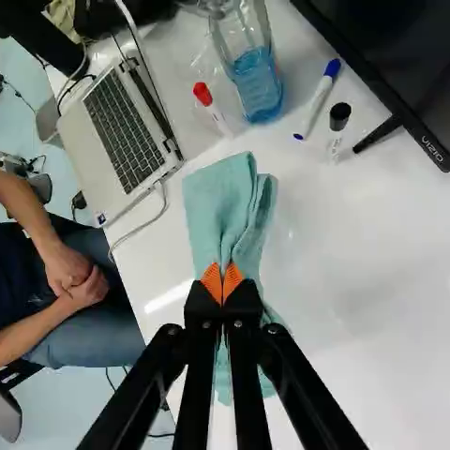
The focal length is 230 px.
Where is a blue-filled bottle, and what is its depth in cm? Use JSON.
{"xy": [240, 25], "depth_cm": 23.6}
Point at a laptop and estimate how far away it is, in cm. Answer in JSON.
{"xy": [116, 135], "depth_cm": 46.1}
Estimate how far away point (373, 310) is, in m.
0.283
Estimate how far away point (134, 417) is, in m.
0.088
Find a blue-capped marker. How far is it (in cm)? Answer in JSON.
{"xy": [325, 84], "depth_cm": 32.1}
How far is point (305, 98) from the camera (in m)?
0.344
